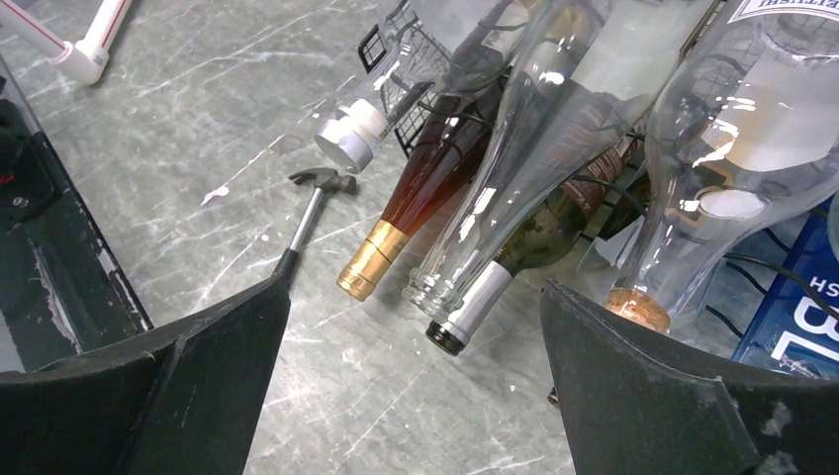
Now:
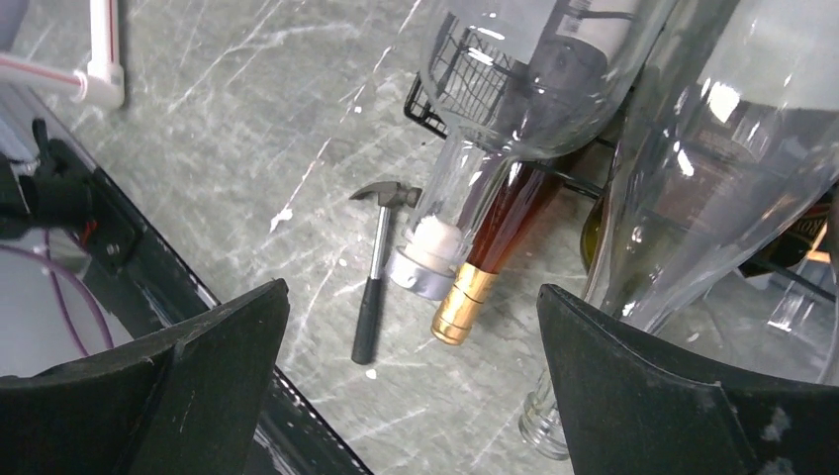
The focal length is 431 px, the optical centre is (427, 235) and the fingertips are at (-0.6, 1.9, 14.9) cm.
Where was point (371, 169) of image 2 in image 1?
[314, 162]
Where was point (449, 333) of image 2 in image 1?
[355, 284]
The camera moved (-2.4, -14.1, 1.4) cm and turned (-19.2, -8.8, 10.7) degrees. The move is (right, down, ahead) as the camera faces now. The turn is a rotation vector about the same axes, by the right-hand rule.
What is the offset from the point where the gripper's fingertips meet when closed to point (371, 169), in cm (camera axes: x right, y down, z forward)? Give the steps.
Match in image 1: (314, 162)
Lens distortion: small
With the camera's turn undone = (314, 162) rotated by (19.2, 8.8, -10.7) degrees = (347, 23)
Parallax in y = 23 - 169 = -146 px
Pixels from centre = 23 - 235 = -212 px
Depth = (focal length * move down - pixels from centre * move ahead) / parallax = (431 * (-14.1) - (-212) * 1.4) / (-146) = (-6077.1 - (-296.8)) / (-146) = -5780.3 / (-146) = 39.6 cm
Right of the camera = (x - centre x) * depth / focal length = (371 - 427) * 39.6 / 431 = -5.1 cm
Down from the camera = (y - centre y) * depth / focal length = (169 - 235) * 39.6 / 431 = -6.1 cm
From the fingertips = (right, down, depth) - fingertips = (-5.1, -6.1, 39.6) - (-0.6, 1.9, 14.9) = (-4.5, -8.0, 24.7) cm
Is that point where the fingertips would close? no
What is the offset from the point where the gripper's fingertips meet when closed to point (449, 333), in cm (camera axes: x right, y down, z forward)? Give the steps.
Match in image 1: (355, 284)
Lens distortion: small
With the camera's turn undone = (355, 284) rotated by (19.2, 8.8, -10.7) degrees = (418, 145)
Parallax in y = 145 - 333 = -188 px
Pixels from centre = 145 - 235 = -90 px
Depth = (focal length * move down - pixels from centre * move ahead) / parallax = (431 * (-14.1) - (-90) * 1.4) / (-188) = (-6077.1 - (-126)) / (-188) = -5951.1 / (-188) = 31.7 cm
Right of the camera = (x - centre x) * depth / focal length = (449 - 427) * 31.7 / 431 = 1.6 cm
Down from the camera = (y - centre y) * depth / focal length = (333 - 235) * 31.7 / 431 = 7.2 cm
From the fingertips = (right, down, depth) - fingertips = (1.6, 7.2, 31.7) - (-0.6, 1.9, 14.9) = (2.2, 5.3, 16.8) cm
Is that point where the fingertips would close? no
